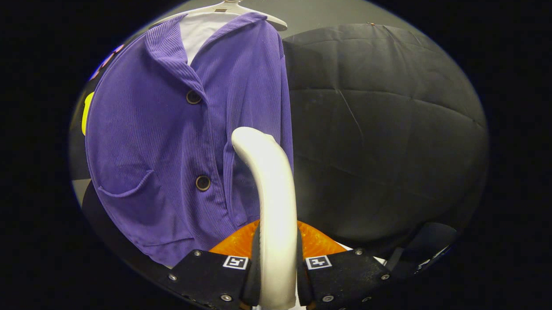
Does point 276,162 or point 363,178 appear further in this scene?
point 363,178

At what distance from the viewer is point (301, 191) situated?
0.742 meters

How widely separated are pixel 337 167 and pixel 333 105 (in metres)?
0.310

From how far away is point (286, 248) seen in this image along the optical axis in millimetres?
88

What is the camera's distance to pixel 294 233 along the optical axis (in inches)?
3.95

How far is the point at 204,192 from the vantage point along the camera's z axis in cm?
15.5

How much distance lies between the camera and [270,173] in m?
0.126

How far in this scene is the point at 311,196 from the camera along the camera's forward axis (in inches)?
27.59

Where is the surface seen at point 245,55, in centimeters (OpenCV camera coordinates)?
(-4.2, -15.6, 14.9)

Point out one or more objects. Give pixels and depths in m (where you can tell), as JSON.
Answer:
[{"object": "white garment", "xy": [198, 32]}, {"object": "white hanger", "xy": [238, 8]}, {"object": "white curved plastic steamer handle", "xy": [271, 193], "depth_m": 0.118}, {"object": "purple ribbed jacket", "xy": [167, 136]}]

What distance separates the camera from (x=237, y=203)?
0.575 ft

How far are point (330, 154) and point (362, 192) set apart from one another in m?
0.240

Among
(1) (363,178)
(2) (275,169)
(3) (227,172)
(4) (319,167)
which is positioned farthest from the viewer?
(4) (319,167)

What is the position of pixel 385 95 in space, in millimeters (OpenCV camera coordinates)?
(405, -258, 379)

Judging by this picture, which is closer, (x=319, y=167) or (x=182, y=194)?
(x=182, y=194)

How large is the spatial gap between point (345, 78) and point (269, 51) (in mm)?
480

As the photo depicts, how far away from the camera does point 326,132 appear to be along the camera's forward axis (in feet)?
1.959

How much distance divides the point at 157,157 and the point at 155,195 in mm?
55
